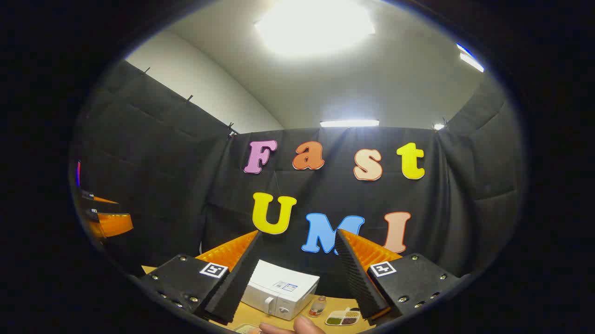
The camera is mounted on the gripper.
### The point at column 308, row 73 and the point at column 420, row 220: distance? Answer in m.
2.575 meters

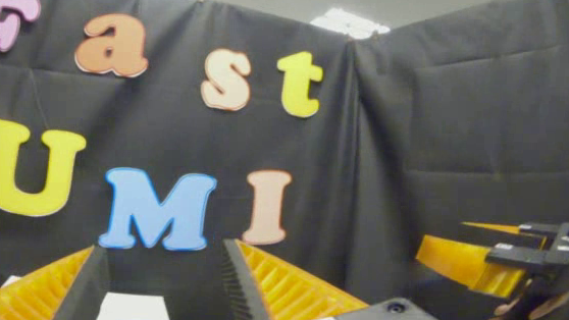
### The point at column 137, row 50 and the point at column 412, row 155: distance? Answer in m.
1.097 meters

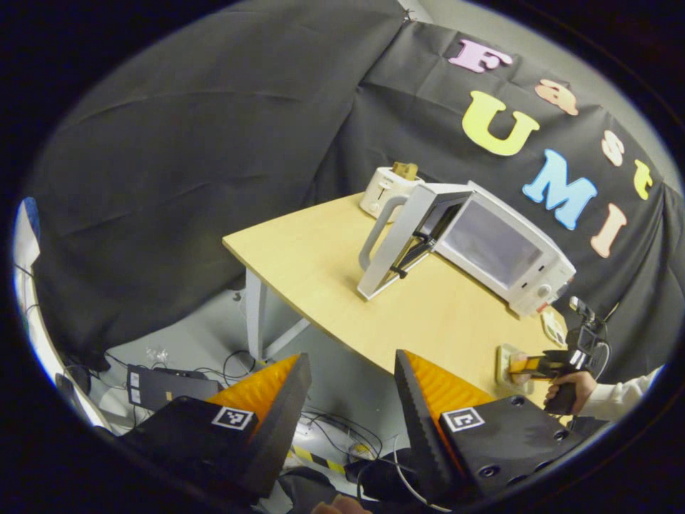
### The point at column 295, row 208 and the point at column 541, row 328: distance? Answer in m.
1.280 meters

